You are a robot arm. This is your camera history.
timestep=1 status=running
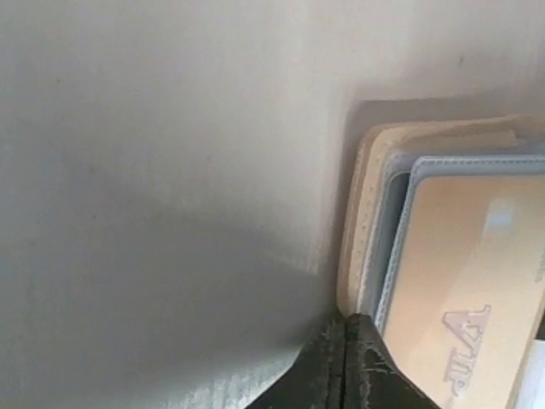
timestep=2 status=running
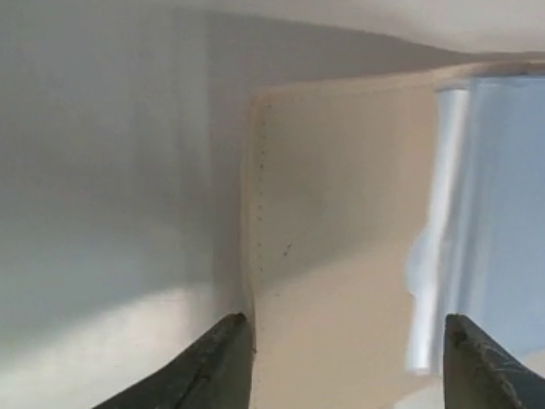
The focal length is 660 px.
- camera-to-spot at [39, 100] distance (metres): 0.135
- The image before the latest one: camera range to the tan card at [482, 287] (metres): 0.159
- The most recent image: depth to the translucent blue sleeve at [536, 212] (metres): 0.208
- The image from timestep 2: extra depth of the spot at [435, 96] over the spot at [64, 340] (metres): 0.026
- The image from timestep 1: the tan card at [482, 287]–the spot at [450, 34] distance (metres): 0.061
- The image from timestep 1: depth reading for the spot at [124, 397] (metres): 0.120
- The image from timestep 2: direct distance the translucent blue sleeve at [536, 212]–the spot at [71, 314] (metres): 0.143
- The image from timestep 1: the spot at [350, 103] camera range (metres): 0.133
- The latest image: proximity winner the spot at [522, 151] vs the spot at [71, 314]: spot at [71, 314]
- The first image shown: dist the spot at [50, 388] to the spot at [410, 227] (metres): 0.079
